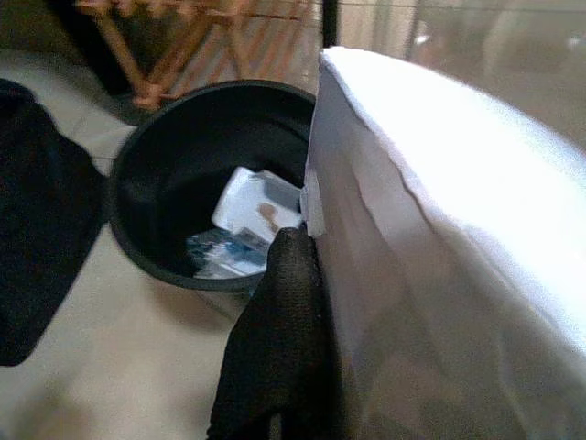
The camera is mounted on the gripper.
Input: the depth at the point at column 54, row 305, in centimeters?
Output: 54.5 cm
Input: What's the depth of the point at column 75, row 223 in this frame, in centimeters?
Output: 55.3 cm
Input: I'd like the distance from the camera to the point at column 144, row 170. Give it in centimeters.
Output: 39.5 cm
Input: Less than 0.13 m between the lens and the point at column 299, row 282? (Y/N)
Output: Y
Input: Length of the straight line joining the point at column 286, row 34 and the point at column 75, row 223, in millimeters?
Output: 532 mm
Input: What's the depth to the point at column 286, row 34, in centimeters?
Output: 75.3 cm
